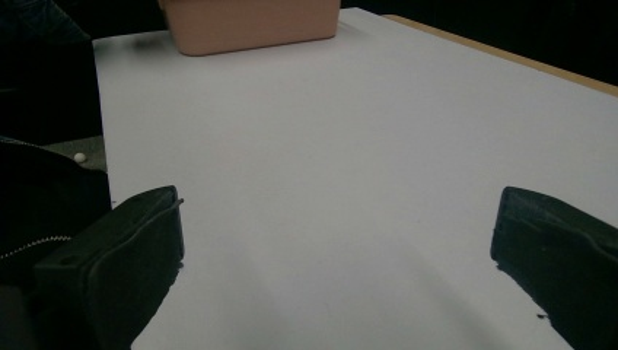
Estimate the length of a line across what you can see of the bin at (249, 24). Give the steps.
Physical size ≈ 24.4 cm
Edge pixels: (169, 28), (335, 28)
Size in pixels = 335 - 169 = 166 px
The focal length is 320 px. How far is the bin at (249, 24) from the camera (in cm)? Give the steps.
Distance = focal length · physical size / size in pixels = 320 · 24.4 / 166 = 47.0 cm
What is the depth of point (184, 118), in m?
0.307
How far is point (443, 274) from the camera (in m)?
0.177
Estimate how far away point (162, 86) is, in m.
0.360
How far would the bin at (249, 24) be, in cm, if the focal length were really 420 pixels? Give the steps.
Distance = focal length · physical size / size in pixels = 420 · 24.4 / 166 = 61.7 cm
